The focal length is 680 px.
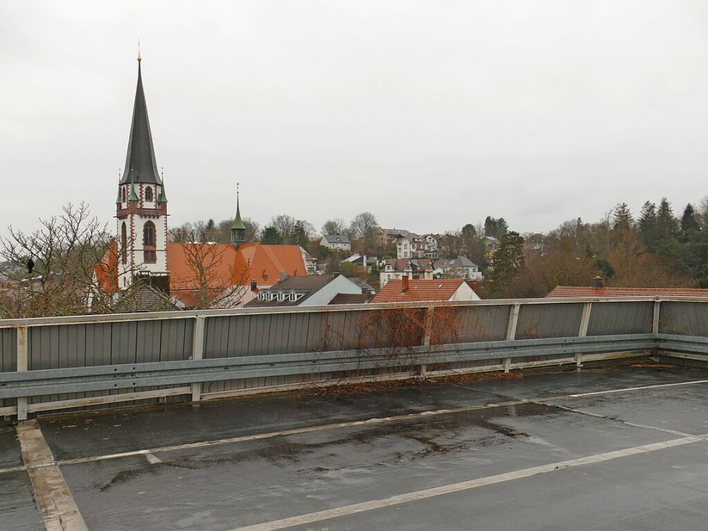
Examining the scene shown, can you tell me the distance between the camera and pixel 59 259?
630 inches

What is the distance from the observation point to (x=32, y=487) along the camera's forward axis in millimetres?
5367

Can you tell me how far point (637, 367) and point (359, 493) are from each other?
802 centimetres

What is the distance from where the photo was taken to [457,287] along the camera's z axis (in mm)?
44031

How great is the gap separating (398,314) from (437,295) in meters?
34.0

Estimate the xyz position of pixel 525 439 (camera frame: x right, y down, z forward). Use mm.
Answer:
(1724, 1745, 6871)

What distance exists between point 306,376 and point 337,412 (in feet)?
4.44

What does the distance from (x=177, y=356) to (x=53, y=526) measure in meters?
3.94

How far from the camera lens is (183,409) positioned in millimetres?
8117

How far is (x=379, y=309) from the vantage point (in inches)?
385

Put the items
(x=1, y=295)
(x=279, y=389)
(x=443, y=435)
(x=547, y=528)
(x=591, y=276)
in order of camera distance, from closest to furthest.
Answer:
1. (x=547, y=528)
2. (x=443, y=435)
3. (x=279, y=389)
4. (x=1, y=295)
5. (x=591, y=276)

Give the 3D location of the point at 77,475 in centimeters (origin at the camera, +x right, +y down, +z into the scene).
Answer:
(-229, 174, 565)

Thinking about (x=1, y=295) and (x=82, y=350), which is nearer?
(x=82, y=350)

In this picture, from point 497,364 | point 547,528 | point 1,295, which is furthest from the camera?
point 1,295

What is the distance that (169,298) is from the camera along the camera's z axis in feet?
50.8

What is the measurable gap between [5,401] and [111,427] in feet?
4.22

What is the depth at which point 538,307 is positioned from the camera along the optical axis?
36.8ft

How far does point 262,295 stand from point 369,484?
6820 cm

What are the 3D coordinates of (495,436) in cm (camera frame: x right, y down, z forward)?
(145, 175, 699)

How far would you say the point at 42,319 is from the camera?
7.54 m

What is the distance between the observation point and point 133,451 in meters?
6.38

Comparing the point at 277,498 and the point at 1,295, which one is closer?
the point at 277,498
